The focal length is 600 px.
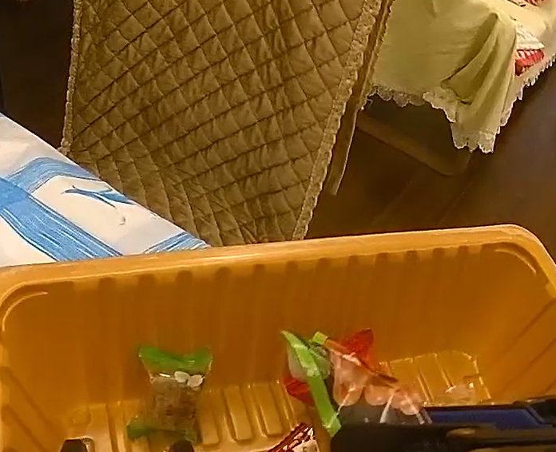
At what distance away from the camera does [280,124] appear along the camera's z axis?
716 mm

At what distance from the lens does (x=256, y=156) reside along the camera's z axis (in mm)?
754

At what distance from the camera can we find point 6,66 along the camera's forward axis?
1952 mm

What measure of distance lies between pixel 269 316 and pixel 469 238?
0.107 metres

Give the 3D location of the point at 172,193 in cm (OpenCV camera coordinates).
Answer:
(-15.1, -4.7, 85.1)

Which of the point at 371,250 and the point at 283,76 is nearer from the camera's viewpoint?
the point at 371,250

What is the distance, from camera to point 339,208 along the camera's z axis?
64.04 inches

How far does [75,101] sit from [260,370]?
2.222 feet

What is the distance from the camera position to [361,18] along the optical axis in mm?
620

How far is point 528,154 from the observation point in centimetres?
214.8

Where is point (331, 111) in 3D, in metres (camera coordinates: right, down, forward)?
(0.065, -0.132, 0.681)

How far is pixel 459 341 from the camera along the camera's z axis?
0.309m

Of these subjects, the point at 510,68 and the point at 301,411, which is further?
the point at 510,68

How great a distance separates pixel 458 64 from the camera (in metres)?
1.615

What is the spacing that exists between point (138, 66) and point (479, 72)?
114.0 centimetres

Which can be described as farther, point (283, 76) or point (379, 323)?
point (283, 76)

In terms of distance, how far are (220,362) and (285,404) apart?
0.037m

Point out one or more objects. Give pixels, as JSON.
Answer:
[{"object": "green-ended clear sweet wrapper", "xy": [175, 395]}]
